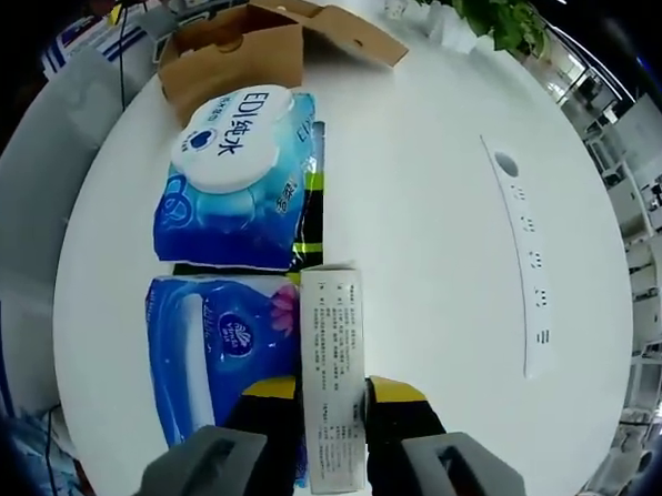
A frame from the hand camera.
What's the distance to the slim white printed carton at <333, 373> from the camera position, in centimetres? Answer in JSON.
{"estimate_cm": 8.8}
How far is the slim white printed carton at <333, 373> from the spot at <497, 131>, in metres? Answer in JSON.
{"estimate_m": 0.375}
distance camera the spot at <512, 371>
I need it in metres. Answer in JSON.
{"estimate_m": 0.148}
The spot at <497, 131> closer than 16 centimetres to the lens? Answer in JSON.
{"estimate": false}
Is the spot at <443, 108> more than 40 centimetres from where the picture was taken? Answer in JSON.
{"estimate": false}
